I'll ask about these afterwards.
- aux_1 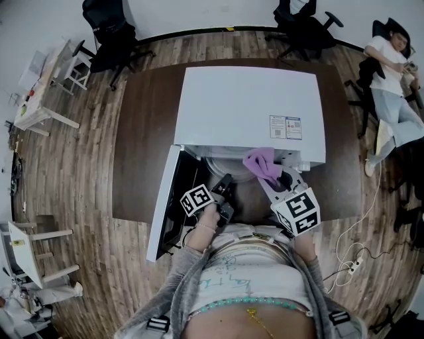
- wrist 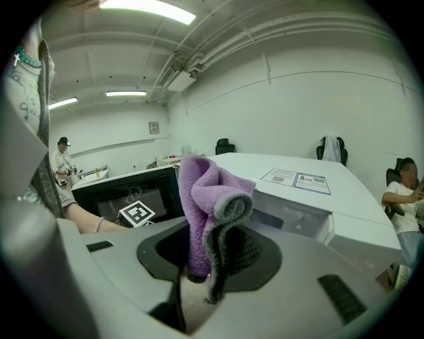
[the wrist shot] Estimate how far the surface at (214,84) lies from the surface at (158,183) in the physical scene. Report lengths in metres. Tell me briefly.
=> Estimated: 2.79 m.
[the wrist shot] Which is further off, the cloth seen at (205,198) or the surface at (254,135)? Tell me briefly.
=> The surface at (254,135), by depth.
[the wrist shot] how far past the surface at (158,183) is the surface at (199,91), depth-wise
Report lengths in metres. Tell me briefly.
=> Approximately 2.17 m.
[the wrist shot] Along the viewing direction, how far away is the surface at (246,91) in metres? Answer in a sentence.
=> The depth is 1.60 m.
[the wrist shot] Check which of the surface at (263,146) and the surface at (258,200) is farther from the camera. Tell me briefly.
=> The surface at (263,146).
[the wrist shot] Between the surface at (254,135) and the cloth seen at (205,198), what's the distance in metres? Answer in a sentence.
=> My estimate is 1.97 m.
